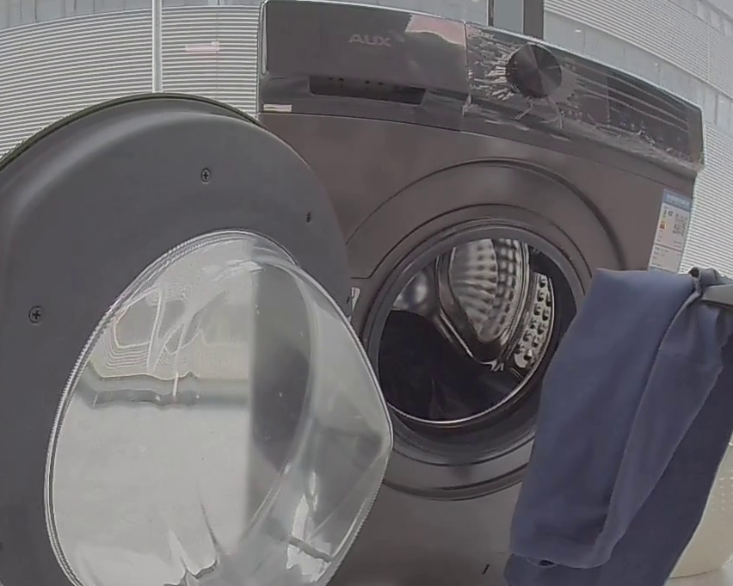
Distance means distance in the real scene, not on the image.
> Judging from the image, how far is pixel x=277, y=69 from pixel x=28, y=363?
approx. 384 mm
> Work out how far pixel x=409, y=141 is from the camera's viewpoint.
approx. 498 mm
> Work out how far pixel x=297, y=61 is from pixel x=409, y=141.
approx. 140 mm
> How far does the camera sit from pixel x=297, y=61?
approx. 443 mm
